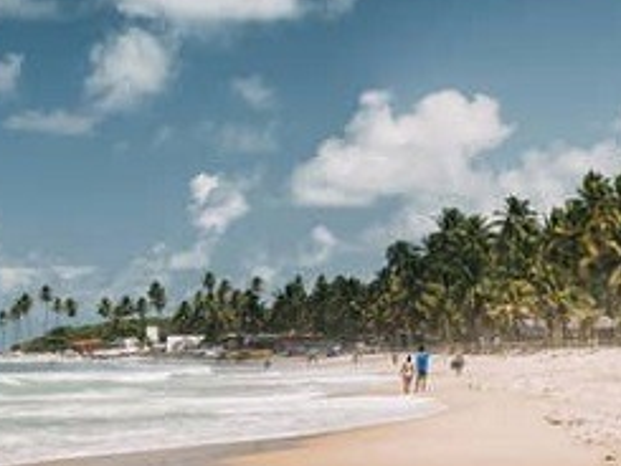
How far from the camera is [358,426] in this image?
30664 millimetres

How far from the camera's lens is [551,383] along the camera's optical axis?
50467mm

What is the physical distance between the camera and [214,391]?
206 feet

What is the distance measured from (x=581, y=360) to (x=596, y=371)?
1325cm

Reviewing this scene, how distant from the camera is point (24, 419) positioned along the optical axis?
37.9 m

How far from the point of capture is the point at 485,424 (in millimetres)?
28343

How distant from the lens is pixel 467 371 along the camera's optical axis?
77236 mm

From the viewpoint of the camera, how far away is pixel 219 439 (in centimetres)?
2737

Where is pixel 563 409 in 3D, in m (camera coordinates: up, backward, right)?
(-4.54, -31.44, 6.54)

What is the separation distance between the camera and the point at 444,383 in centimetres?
5977

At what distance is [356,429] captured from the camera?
1171 inches

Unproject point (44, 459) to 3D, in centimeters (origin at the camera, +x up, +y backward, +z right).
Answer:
(-411, -2319, -476)

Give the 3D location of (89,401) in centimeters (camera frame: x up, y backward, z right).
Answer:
(-677, -5121, -874)
